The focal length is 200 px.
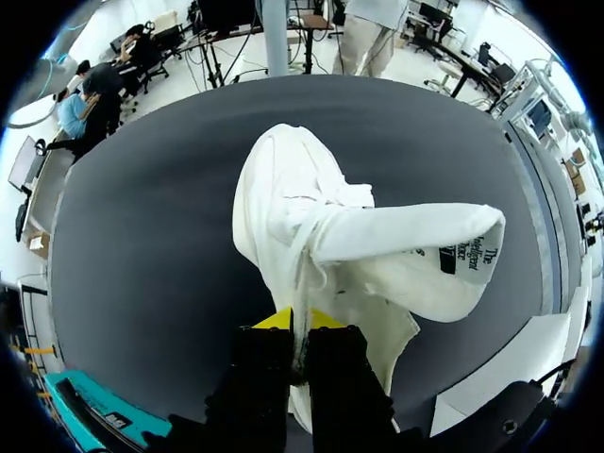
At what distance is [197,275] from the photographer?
23.5 centimetres

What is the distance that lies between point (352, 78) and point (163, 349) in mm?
644

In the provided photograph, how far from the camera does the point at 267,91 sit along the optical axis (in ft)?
1.108

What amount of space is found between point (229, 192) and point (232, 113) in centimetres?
18.0

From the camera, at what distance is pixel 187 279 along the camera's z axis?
0.763 feet

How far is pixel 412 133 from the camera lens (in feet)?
1.009

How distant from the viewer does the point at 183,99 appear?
0.349 meters

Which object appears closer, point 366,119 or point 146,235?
point 146,235

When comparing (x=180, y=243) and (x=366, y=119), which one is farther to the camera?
(x=366, y=119)

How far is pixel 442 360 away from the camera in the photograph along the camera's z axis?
0.193 meters

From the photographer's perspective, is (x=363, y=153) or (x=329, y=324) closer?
(x=329, y=324)

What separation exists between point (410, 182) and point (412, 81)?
2.460 m

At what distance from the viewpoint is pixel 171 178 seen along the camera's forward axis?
0.278m

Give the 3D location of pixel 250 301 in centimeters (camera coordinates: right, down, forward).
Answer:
(-6.0, 8.5, 22.6)

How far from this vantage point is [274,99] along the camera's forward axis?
1.075 ft

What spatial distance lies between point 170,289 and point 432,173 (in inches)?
17.90

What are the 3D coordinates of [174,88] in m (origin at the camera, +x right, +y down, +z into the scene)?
(-1.516, -1.723, 1.566)
